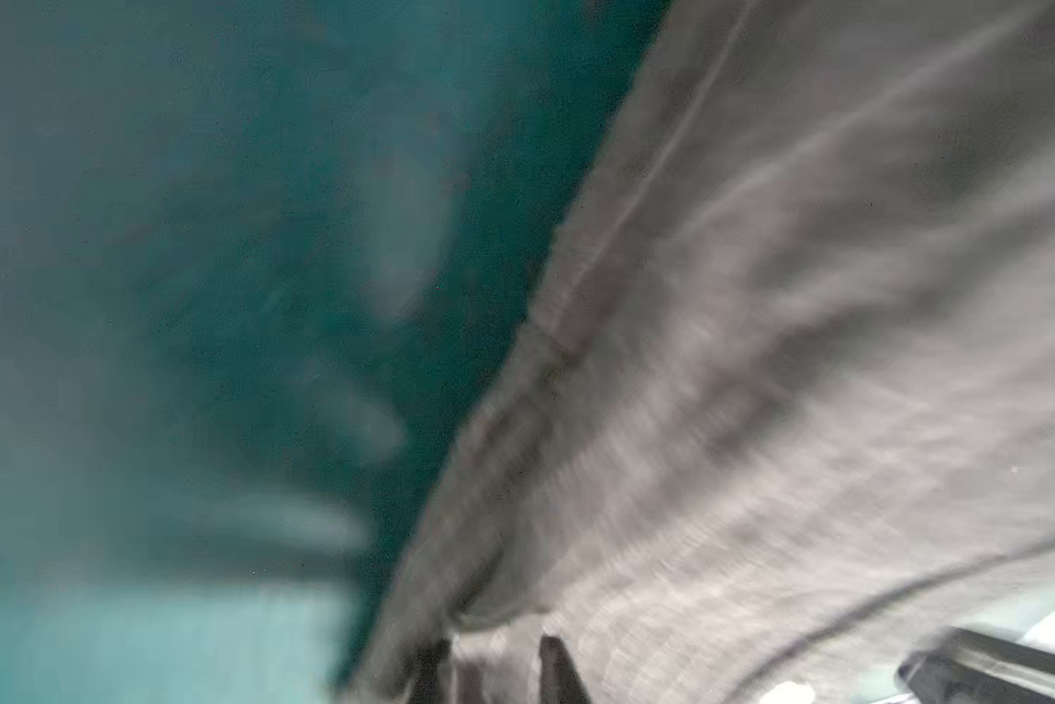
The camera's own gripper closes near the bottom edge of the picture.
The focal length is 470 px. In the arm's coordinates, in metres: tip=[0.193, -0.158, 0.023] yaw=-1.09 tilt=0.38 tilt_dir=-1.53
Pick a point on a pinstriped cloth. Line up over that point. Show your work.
Pinstriped cloth: at (916, 473)
Where the gripper would land: (478, 640)
Error right in the image ≈ 0.082 m
Error up in the image ≈ 0.038 m
Image right, in the arm's axes = (cos(yaw), sin(yaw)) = (cos(-1.09), sin(-1.09)) = (0.462, -0.887)
Image up, in the arm's axes = (-sin(yaw), cos(yaw)) = (0.887, 0.462)
Move = error right * image right + error up * image up = 0.082 * (0.462, -0.887) + 0.038 * (0.887, 0.462) = (0.072, -0.055) m
New position = tip + move = (0.193, -0.158) + (0.072, -0.055) = (0.265, -0.213) m
Length of the move = sqrt(0.072^2 + (-0.055)^2) = 0.091 m
Lined up to begin with (within 0.02 m)? 0.091 >= 0.02, so no
